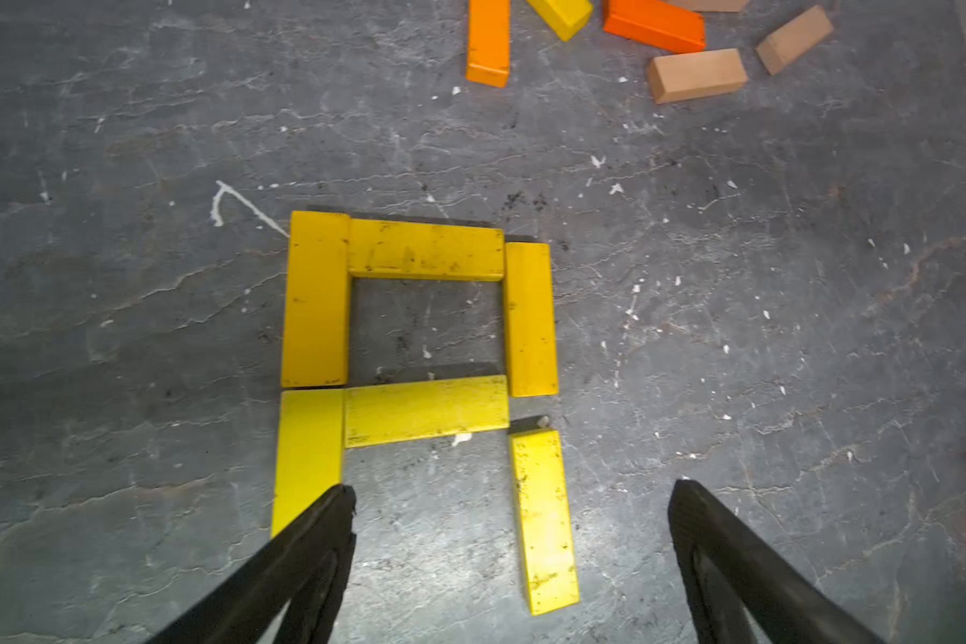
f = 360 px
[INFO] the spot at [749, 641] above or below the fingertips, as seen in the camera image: below
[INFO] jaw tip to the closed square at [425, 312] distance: 5.8 in
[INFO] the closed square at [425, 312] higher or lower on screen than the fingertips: higher
